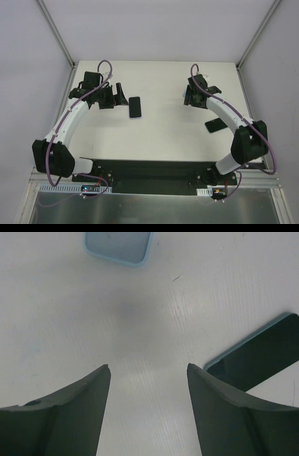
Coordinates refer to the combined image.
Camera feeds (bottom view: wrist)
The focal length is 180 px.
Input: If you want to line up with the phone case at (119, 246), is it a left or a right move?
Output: That's left.
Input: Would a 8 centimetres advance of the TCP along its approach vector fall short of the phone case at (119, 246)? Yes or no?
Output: Yes
